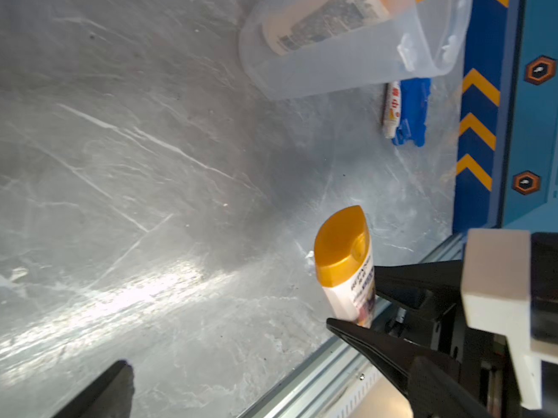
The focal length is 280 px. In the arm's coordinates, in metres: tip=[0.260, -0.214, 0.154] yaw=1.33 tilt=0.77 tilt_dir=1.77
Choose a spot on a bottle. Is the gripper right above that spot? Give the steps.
Bottle: pixel (342, 248)
Going straight down, the gripper lands at: (142, 264)
Gap right in the picture: about 0.067 m
Gap up in the picture: about 0.024 m
Picture right, in the arm's axes = (cos(yaw), sin(yaw)) = (cos(1.33), sin(1.33)) = (0.238, 0.971)
Picture up, in the arm's axes = (-sin(yaw), cos(yaw)) = (-0.971, 0.238)
Move = gap right * picture right + gap up * picture up = 0.067 * (0.238, 0.971) + 0.024 * (-0.971, 0.238) = (-0.007, 0.071) m
New position = tip + move = (0.260, -0.214) + (-0.007, 0.071) = (0.253, -0.143) m
Distance to move = sqrt((-0.007)^2 + 0.071^2) = 0.071 m
Lined up (within 0.02 m)? 0.071 >= 0.02, so no
